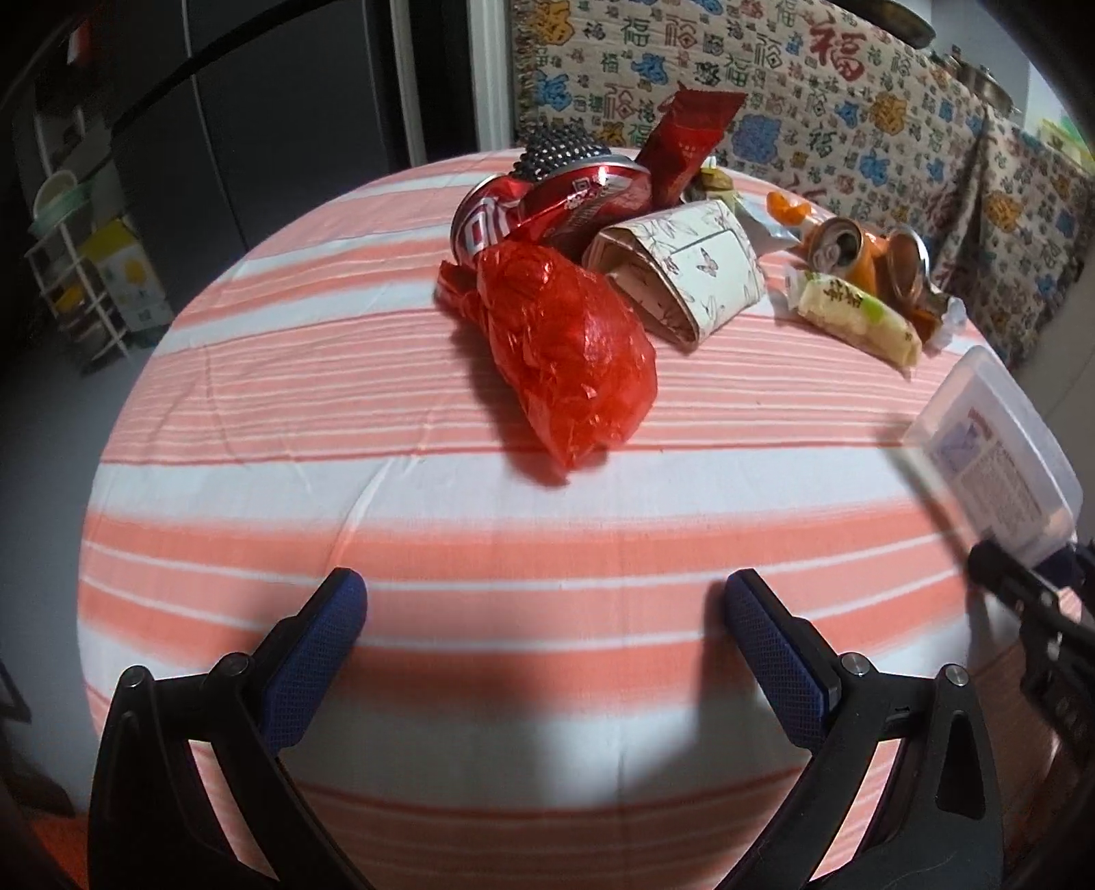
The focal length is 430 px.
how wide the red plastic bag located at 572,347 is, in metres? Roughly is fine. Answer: 0.05
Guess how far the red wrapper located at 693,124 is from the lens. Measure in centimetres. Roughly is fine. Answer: 14
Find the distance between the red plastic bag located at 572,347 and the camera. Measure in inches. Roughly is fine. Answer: 5
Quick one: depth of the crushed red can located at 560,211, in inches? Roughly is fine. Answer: 6
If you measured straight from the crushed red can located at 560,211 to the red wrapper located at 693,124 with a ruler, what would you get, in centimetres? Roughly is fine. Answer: 7
